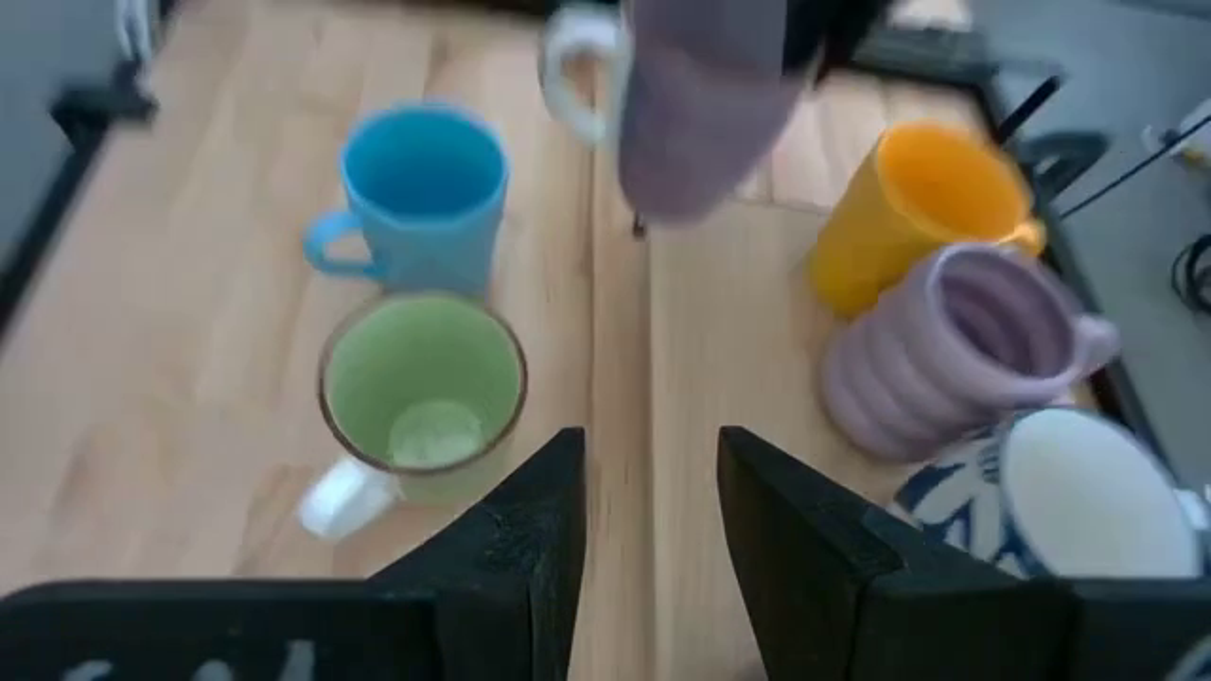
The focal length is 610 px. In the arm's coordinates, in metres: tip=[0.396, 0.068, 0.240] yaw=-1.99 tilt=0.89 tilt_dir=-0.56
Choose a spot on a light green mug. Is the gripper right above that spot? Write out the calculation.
Light green mug: at (422, 366)
Where the gripper would land: (541, 609)
Offset right in the image ≈ -0.072 m
Offset up in the image ≈ 0.112 m
Image right, in the arm's axes = (cos(yaw), sin(yaw)) = (cos(-1.99), sin(-1.99)) = (-0.407, -0.913)
Image up, in the arm's axes = (-sin(yaw), cos(yaw)) = (0.913, -0.407)
Move = offset right × image right + offset up × image up = -0.072 × (-0.407, -0.913) + 0.112 × (0.913, -0.407) = (0.132, 0.020) m
Target = tip + move = (0.396, 0.068) + (0.132, 0.020) = (0.528, 0.088) m
Distance to move = √(0.132² + 0.020²) = 0.134 m
Lined up (within 0.02 m)? 0.134 ≥ 0.02, so no
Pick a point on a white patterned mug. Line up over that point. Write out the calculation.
White patterned mug: at (1049, 494)
Where the gripper would land: (541, 609)
Offset right in the image ≈ 0.191 m
Offset up in the image ≈ 0.030 m
Image right, in the arm's axes = (cos(yaw), sin(yaw)) = (cos(-1.99), sin(-1.99)) = (-0.407, -0.913)
Image up, in the arm's axes = (-sin(yaw), cos(yaw)) = (0.913, -0.407)
Move = offset right × image right + offset up × image up = 0.191 × (-0.407, -0.913) + 0.030 × (0.913, -0.407) = (-0.050, -0.187) m
Target = tip + move = (0.396, 0.068) + (-0.050, -0.187) = (0.346, -0.119) m
Distance to move = √((-0.050)² + (-0.187)²) = 0.194 m
Already lined up (within 0.02 m)? 0.194 ≥ 0.02, so no
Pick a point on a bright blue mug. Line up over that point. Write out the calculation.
Bright blue mug: at (422, 159)
Where the gripper would land: (541, 609)
Offset right in the image ≈ -0.088 m
Offset up in the image ≈ 0.240 m
Image right, in the arm's axes = (cos(yaw), sin(yaw)) = (cos(-1.99), sin(-1.99)) = (-0.407, -0.913)
Image up, in the arm's axes = (-sin(yaw), cos(yaw)) = (0.913, -0.407)
Move = offset right × image right + offset up × image up = -0.088 × (-0.407, -0.913) + 0.240 × (0.913, -0.407) = (0.255, -0.017) m
Target = tip + move = (0.396, 0.068) + (0.255, -0.017) = (0.651, 0.051) m
Distance to move = √(0.255² + (-0.017)²) = 0.256 m
Already lined up (within 0.02 m)? 0.256 ≥ 0.02, so no
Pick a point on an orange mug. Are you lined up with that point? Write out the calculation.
Orange mug: at (935, 192)
Where the gripper would land: (541, 609)
Offset right in the image ≈ 0.214 m
Offset up in the image ≈ 0.219 m
Image right, in the arm's axes = (cos(yaw), sin(yaw)) = (cos(-1.99), sin(-1.99)) = (-0.407, -0.913)
Image up, in the arm's axes = (-sin(yaw), cos(yaw)) = (0.913, -0.407)
Move = offset right × image right + offset up × image up = 0.214 × (-0.407, -0.913) + 0.219 × (0.913, -0.407) = (0.113, -0.285) m
Target = tip + move = (0.396, 0.068) + (0.113, -0.285) = (0.509, -0.217) m
Distance to move = √(0.113² + (-0.285)²) = 0.307 m
Lined up (within 0.02 m)? 0.307 ≥ 0.02, so no
